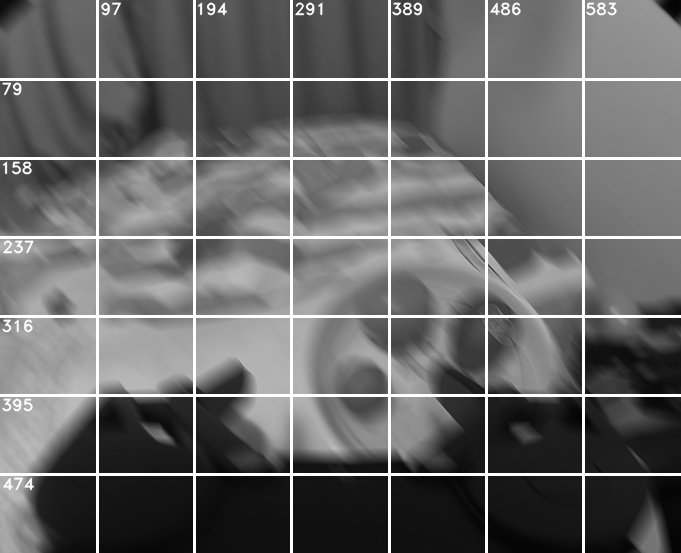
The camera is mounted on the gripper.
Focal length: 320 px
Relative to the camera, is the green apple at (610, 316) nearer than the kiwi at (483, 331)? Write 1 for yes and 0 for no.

1

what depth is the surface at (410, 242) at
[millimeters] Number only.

549

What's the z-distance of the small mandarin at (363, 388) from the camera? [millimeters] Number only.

200

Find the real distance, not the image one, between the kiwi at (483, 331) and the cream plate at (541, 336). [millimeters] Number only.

64

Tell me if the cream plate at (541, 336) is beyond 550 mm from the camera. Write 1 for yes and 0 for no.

0

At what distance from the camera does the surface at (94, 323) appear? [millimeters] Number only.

494

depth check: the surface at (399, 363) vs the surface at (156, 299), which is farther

surface at (156, 299)

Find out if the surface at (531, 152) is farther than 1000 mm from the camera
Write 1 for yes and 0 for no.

0

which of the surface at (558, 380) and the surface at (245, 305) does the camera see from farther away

surface at (245, 305)

